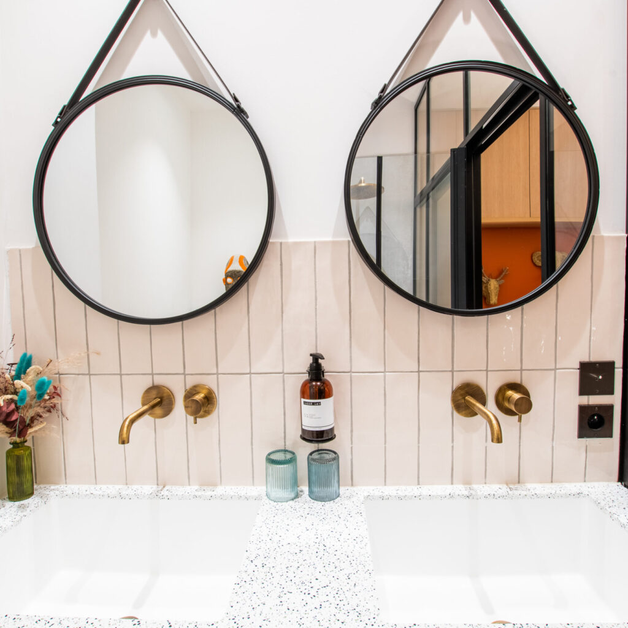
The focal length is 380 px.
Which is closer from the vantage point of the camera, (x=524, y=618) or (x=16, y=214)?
(x=524, y=618)

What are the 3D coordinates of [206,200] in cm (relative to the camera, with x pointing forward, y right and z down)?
(90, -25, -26)

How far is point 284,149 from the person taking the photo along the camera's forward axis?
92 centimetres

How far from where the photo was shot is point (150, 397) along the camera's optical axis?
3.13 ft

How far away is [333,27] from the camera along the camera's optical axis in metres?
0.90

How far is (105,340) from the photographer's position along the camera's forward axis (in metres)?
0.96

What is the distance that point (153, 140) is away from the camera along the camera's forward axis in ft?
2.96

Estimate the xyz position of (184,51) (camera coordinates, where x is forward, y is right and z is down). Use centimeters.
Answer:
(92, -31, -63)

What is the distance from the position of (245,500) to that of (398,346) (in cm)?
52

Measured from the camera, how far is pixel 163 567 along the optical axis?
921mm

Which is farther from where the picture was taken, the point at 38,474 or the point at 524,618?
the point at 38,474

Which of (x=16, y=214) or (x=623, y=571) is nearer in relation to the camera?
(x=623, y=571)

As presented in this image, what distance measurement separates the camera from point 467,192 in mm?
877

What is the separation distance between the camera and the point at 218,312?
94 cm

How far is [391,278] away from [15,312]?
0.94 meters

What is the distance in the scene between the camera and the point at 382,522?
3.01ft

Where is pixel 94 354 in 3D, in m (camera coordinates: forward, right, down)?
(0.96, -0.55, 0.10)

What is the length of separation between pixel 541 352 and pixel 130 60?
47.9 inches

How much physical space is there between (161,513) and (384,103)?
1.10 meters

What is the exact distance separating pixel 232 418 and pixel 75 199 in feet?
2.14

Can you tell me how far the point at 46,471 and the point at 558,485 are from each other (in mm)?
1292
